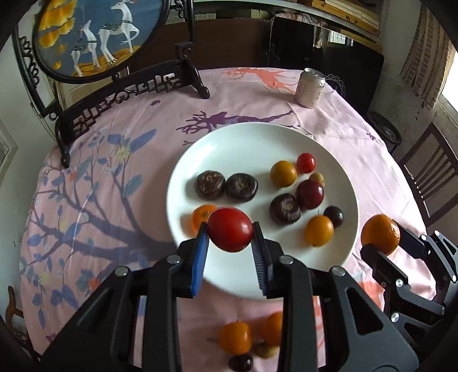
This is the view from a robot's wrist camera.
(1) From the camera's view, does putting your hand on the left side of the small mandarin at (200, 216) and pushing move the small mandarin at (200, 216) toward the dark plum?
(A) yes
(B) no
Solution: A
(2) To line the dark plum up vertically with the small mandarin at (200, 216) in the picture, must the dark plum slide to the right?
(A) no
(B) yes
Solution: A
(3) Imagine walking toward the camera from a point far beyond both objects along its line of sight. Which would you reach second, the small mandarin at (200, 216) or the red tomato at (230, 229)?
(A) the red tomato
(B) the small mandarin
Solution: A
